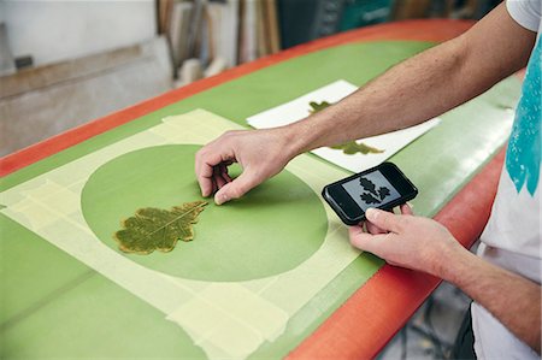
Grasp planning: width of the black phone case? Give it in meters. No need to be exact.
approx. 0.06 m
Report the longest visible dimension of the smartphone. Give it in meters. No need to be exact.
approx. 0.11 m
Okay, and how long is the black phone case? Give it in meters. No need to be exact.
approx. 0.12 m
